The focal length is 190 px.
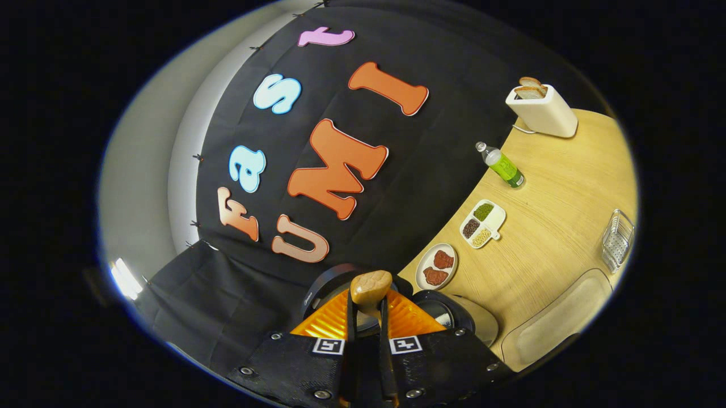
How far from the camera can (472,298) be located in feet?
1.268

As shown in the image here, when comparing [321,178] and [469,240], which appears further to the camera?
[321,178]

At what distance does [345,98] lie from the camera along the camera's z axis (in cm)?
57.4

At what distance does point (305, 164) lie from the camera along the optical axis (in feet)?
2.280

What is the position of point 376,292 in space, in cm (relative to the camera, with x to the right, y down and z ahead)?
(0.8, 6.6, 11.3)

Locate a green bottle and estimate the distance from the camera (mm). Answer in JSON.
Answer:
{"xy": [502, 165], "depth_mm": 390}

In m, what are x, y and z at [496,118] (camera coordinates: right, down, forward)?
(0.561, -0.431, 0.533)

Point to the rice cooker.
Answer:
(454,314)

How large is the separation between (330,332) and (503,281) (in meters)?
0.469

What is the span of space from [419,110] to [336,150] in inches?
14.44

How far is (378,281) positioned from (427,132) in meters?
0.663

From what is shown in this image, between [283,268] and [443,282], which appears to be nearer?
[443,282]

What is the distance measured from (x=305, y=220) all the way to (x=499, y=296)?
2.666 ft

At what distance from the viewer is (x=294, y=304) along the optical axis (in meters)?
0.869

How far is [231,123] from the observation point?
2.064ft

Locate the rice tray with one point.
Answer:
(553,328)

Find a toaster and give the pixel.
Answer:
(541, 110)

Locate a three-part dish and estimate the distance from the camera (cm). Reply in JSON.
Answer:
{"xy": [482, 221], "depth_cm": 52.4}

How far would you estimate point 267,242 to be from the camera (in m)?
0.916

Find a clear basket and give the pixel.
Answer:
(617, 238)

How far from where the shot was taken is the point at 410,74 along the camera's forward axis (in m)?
0.505

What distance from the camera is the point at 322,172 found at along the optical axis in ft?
2.314

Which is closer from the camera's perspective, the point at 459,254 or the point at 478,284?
the point at 478,284
